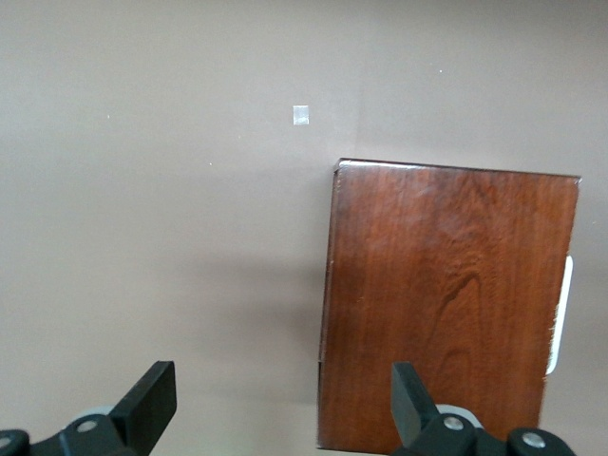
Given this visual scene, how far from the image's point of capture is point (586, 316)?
619 mm

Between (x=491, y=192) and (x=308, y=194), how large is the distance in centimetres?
29.1

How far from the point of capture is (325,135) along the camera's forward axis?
23.31 inches

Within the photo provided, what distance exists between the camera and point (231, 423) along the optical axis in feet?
2.18

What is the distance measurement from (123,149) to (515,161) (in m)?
0.64

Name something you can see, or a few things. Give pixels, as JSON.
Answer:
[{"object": "apparently closed drawer", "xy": [561, 317]}]

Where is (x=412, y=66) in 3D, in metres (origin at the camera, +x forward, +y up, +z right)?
(0.574, 0.259, 0.166)

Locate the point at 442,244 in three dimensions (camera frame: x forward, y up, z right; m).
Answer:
(0.399, -0.014, 0.147)

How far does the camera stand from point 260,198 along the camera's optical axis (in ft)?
2.00

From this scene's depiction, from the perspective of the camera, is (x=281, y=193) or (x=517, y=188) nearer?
(x=517, y=188)

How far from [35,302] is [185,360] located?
0.28m

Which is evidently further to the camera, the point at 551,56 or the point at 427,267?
the point at 551,56

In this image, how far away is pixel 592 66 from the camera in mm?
566

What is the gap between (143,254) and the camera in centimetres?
62.6

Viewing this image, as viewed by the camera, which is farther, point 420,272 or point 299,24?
point 299,24

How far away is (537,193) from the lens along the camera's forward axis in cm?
38.9

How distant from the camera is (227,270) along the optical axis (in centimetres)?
62.6

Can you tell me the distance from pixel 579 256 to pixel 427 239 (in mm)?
384
